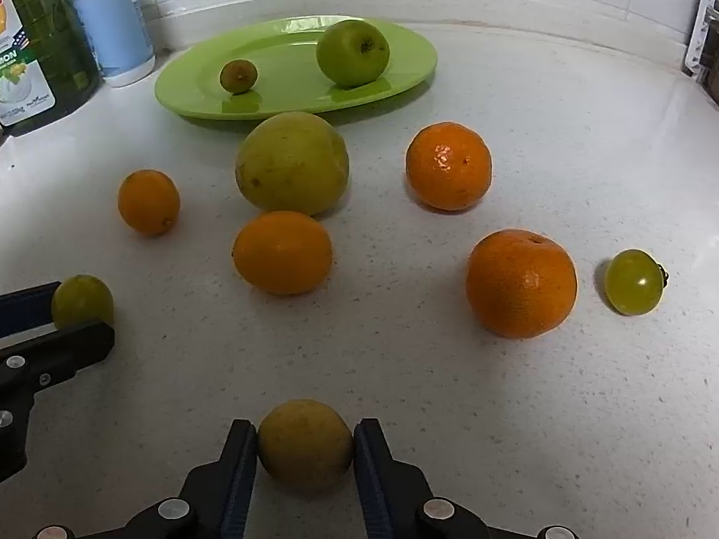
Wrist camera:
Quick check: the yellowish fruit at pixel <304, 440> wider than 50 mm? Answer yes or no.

no

